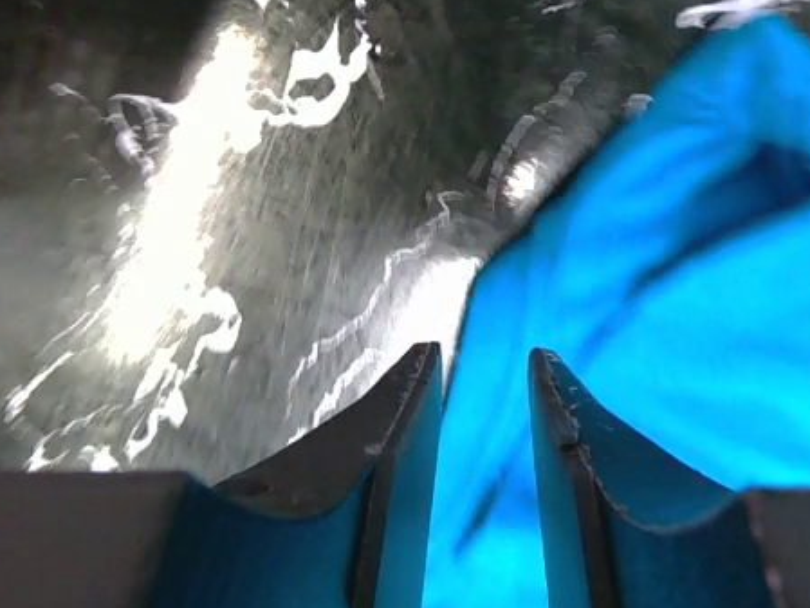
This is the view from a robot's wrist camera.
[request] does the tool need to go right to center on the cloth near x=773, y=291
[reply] Yep.
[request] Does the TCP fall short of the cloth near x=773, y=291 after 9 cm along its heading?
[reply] Nope.
